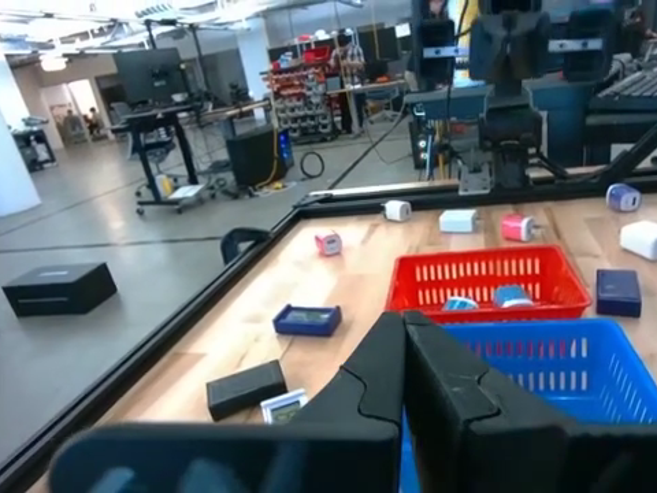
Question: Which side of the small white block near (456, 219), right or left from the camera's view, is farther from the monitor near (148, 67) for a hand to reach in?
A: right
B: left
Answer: A

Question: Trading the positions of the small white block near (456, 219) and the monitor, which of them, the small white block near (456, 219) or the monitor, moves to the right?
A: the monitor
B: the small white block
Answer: A

